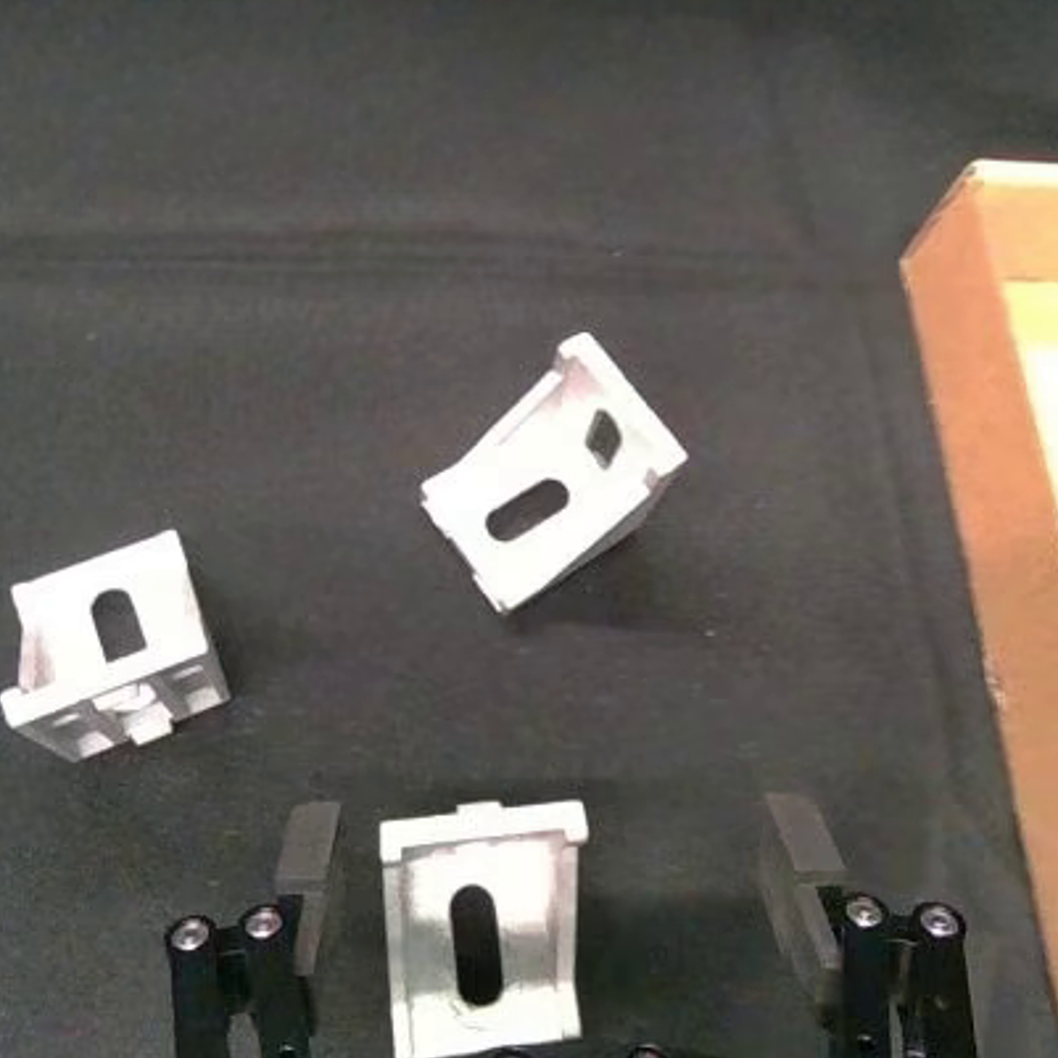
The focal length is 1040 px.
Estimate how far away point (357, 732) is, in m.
0.218
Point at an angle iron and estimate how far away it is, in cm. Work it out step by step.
Location: (481, 935)
Opposite edges: (389, 936), (573, 923)
Apparent span = √((573 − 389)² + (936 − 923)²) = 184 px
True span ≈ 3.4 cm
Depth = focal length × true span / apparent span = 1040 × 3.4 / 184 = 19.2 cm
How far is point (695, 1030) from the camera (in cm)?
20.1
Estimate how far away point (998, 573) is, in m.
0.235
